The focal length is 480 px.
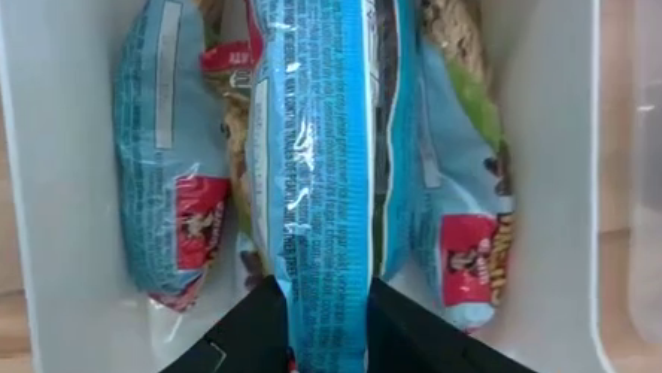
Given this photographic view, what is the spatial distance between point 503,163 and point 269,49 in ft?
0.29

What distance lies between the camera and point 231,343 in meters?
0.07

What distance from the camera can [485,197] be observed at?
15.7cm

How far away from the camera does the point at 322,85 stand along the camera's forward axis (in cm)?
9.4

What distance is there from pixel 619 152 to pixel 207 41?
162mm

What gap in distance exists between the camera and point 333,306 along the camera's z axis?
3.66 inches

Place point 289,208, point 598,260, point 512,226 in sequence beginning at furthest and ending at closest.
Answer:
point 598,260 → point 512,226 → point 289,208

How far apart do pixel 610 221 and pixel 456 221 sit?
0.272ft

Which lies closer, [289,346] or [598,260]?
[289,346]

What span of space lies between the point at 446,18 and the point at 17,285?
6.63 inches

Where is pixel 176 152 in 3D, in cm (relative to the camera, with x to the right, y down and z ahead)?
(-4.6, -1.0, 14.0)

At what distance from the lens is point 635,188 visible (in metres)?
0.20

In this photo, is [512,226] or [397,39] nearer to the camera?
[397,39]

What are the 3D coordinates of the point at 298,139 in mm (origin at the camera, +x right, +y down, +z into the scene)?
(-6, -9, 94)

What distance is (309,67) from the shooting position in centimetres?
9.5

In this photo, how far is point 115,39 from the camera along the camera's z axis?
141 millimetres

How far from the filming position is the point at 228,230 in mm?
151
